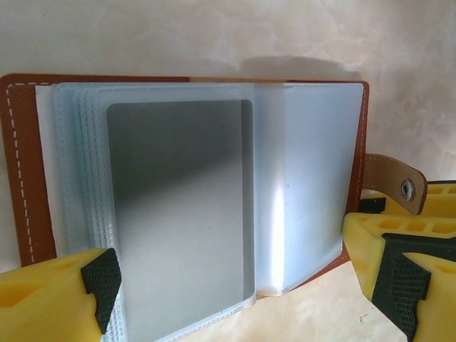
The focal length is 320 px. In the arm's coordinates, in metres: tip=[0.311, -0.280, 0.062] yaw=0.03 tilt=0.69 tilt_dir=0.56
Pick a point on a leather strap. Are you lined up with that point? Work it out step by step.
Leather strap: pixel (389, 176)
Going straight down, the gripper lands at: (205, 231)
Gap right in the image: about 0.099 m
Gap up in the image: about 0.011 m
Image right, in the arm's axes = (cos(yaw), sin(yaw)) = (cos(0.03), sin(0.03)) = (1.000, 0.030)
Image up, in the arm's axes = (-sin(yaw), cos(yaw)) = (-0.030, 1.000)
Move = gap right * image right + gap up * image up = 0.099 * (1.000, 0.030) + 0.011 * (-0.030, 1.000) = (0.099, 0.014) m
New position = tip + move = (0.311, -0.280) + (0.099, 0.014) = (0.410, -0.266) m
Distance to move = sqrt(0.099^2 + 0.014^2) = 0.100 m
Lined up (within 0.02 m)? 0.100 >= 0.02, so no
